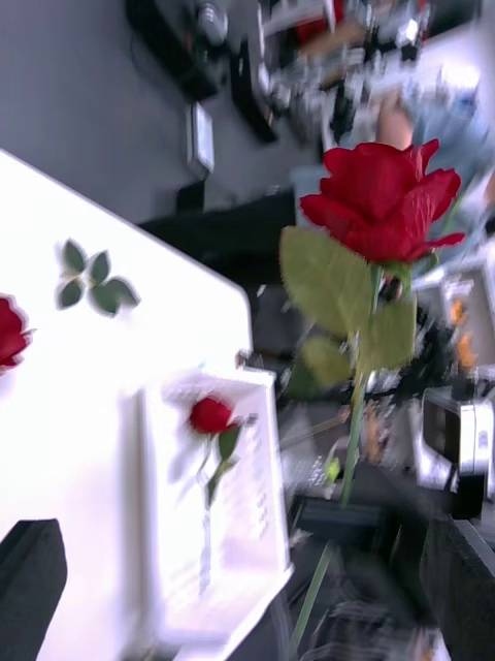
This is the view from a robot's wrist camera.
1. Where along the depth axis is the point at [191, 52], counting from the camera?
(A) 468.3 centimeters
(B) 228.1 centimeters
B
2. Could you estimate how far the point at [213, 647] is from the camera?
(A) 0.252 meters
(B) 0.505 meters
B
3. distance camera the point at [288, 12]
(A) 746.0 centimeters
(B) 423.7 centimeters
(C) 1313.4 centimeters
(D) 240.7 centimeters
B
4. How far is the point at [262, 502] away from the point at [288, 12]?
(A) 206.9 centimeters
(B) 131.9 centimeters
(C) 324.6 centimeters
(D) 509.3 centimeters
D
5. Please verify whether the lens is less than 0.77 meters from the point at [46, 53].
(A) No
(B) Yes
A
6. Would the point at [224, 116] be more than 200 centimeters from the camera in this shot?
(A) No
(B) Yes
B
